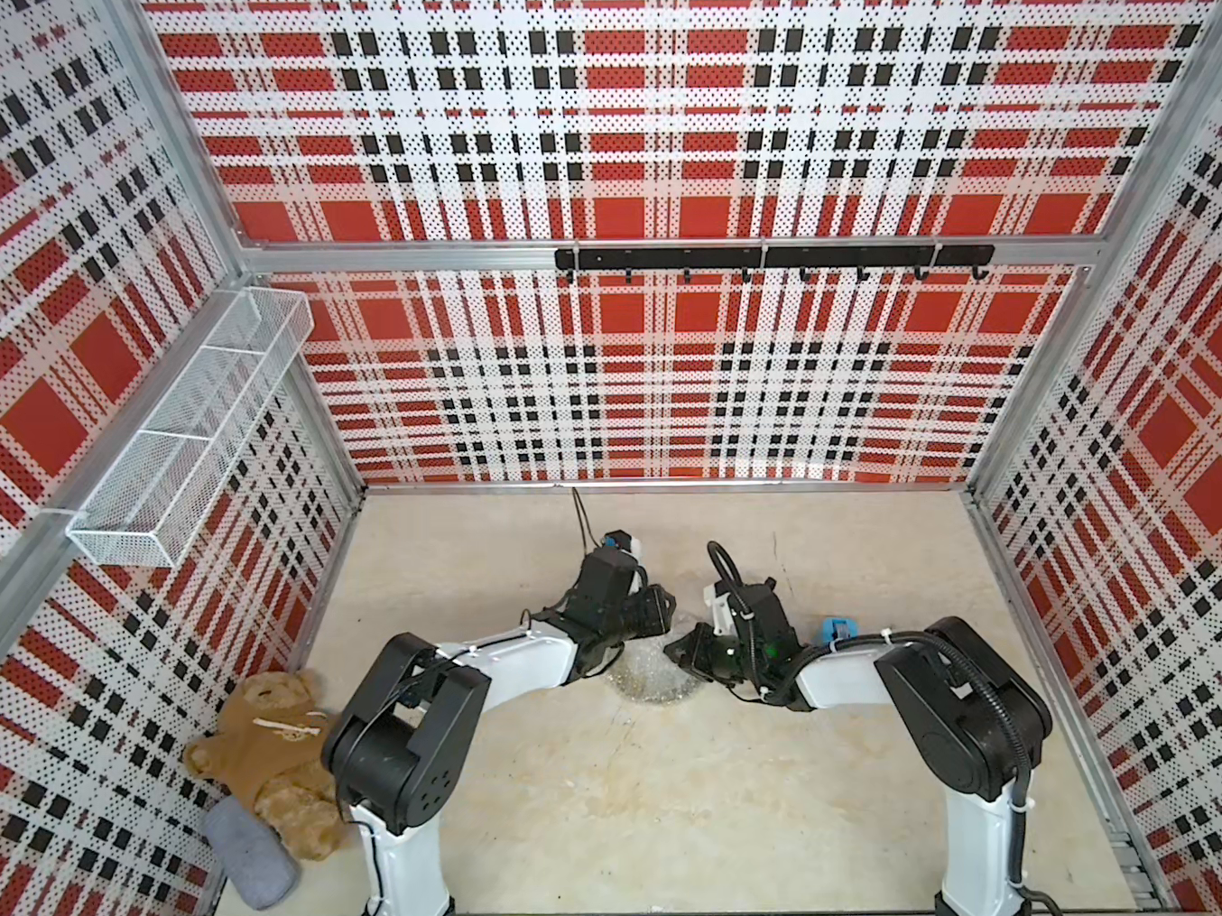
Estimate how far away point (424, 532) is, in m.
1.154
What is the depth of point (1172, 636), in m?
0.832
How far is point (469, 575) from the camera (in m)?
1.108
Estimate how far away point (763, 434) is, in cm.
122.7
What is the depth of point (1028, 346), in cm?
104.7
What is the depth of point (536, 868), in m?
0.821
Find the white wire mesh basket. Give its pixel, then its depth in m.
(146, 512), 0.694 m
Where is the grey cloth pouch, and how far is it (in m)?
(255, 857), 0.803 m
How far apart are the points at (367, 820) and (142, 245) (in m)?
0.706
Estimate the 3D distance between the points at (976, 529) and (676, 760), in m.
0.707
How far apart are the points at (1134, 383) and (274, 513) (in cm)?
125.9
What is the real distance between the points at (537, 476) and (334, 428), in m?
0.367
